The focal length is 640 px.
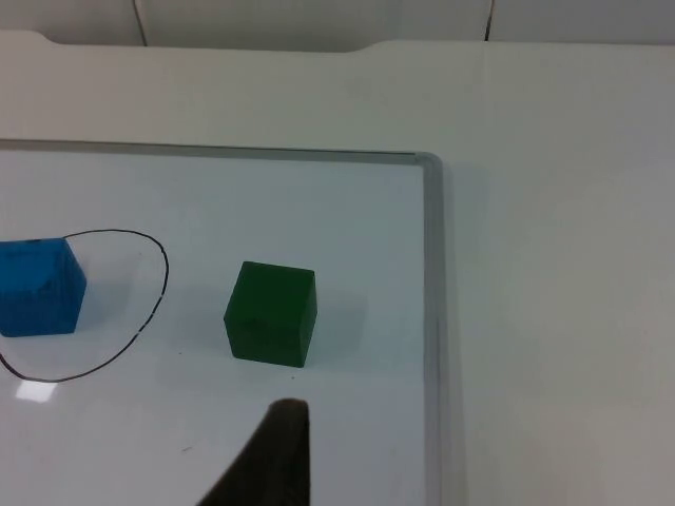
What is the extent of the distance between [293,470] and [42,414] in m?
0.375

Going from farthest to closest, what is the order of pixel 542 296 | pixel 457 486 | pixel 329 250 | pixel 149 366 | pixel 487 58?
1. pixel 487 58
2. pixel 329 250
3. pixel 542 296
4. pixel 149 366
5. pixel 457 486

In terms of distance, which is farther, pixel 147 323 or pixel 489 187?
pixel 489 187

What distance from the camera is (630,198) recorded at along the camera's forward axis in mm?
533

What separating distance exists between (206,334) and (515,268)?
0.767ft

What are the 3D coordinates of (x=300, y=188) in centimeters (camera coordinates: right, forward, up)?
(-3.1, 55.2, 7.2)

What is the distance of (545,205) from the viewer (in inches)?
20.94

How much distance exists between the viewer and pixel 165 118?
2.068 ft

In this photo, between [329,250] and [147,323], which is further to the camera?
[329,250]

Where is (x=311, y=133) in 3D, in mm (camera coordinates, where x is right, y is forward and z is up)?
(-23, 608, 131)

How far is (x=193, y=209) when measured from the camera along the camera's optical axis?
1.765ft

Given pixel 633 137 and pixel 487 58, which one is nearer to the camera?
pixel 633 137

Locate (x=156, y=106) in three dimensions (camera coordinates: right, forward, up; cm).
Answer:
(-17.9, 64.3, 16.4)

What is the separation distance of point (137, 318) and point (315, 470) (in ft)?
0.574

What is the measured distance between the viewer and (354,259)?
0.495 m

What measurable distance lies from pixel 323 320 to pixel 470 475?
145mm

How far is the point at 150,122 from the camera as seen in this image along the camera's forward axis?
62.6cm

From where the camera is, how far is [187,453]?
1.288 ft

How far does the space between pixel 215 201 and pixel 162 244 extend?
61 millimetres

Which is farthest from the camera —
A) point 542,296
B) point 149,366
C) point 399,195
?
point 399,195

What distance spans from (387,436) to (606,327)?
17.6 cm

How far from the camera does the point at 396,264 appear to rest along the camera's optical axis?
1.610ft

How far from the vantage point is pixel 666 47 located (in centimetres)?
68.7
